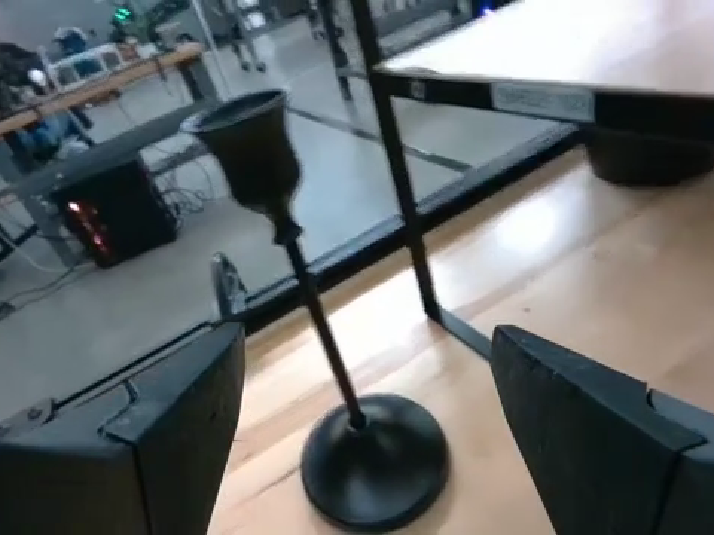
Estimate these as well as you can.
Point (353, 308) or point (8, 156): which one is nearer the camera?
Point (353, 308).
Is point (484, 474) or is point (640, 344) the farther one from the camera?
Point (640, 344).
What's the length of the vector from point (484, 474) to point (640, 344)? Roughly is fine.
11cm.
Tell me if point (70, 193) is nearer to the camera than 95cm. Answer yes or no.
No.
